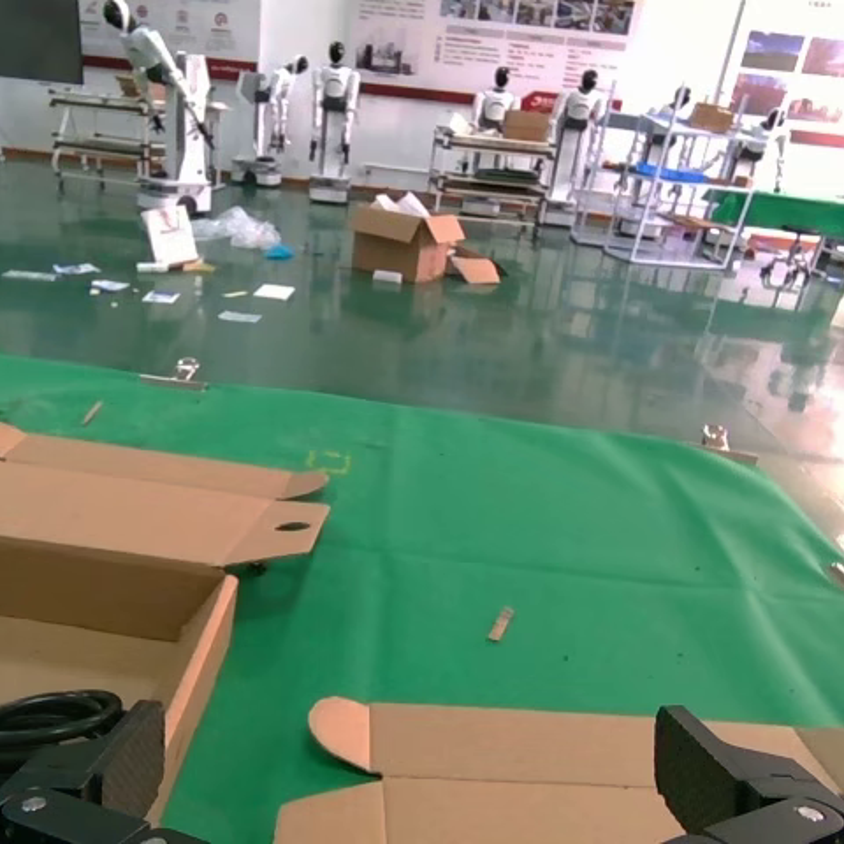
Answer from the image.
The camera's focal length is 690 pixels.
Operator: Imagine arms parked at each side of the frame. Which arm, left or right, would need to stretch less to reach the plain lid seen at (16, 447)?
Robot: left
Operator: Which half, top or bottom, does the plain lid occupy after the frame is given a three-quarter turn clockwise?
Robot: bottom
